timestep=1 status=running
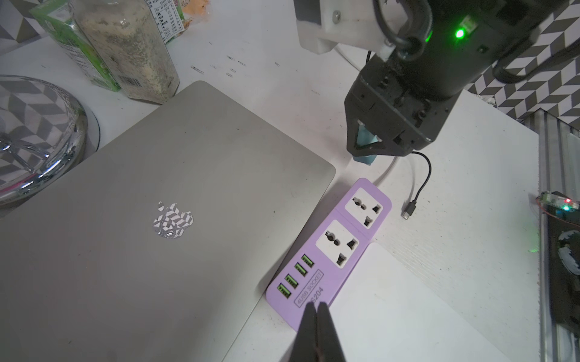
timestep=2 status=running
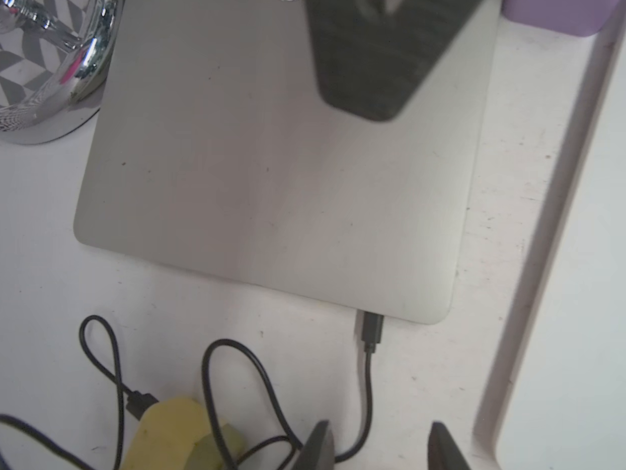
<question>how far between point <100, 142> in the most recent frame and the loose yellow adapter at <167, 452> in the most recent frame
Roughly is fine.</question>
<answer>distance from point <100, 142> in the most recent frame to the loose yellow adapter at <167, 452> in the most recent frame is roughly 16cm</answer>
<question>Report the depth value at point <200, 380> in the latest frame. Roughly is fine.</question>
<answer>From where the picture was taken, point <200, 380> in the latest frame is about 19cm away.</answer>
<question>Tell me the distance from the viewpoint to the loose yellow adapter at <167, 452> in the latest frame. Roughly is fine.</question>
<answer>The loose yellow adapter at <167, 452> in the latest frame sits 16cm from the camera.</answer>
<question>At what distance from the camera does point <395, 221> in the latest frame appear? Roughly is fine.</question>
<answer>In camera coordinates, point <395, 221> in the latest frame has a depth of 15cm.</answer>
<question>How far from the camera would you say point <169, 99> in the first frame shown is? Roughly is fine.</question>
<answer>In camera coordinates, point <169, 99> in the first frame shown has a depth of 25cm.</answer>
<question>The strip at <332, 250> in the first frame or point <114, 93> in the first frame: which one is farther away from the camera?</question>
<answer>Between point <114, 93> in the first frame and the strip at <332, 250> in the first frame, the one that lies farther from the camera is point <114, 93> in the first frame.</answer>
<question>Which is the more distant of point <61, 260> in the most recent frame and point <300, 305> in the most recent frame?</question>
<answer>Depth comparison of point <61, 260> in the most recent frame and point <300, 305> in the most recent frame: the farther is point <61, 260> in the most recent frame.</answer>
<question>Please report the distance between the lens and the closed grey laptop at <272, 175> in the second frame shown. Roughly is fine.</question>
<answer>Measured from the camera, the closed grey laptop at <272, 175> in the second frame shown is 17cm away.</answer>
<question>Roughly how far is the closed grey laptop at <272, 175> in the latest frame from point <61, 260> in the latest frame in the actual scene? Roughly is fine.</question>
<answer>Taking depth into account, the closed grey laptop at <272, 175> in the latest frame and point <61, 260> in the latest frame are 15cm apart.</answer>
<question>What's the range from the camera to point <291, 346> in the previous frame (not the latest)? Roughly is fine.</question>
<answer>The z-distance from the camera to point <291, 346> in the previous frame (not the latest) is 18cm.</answer>
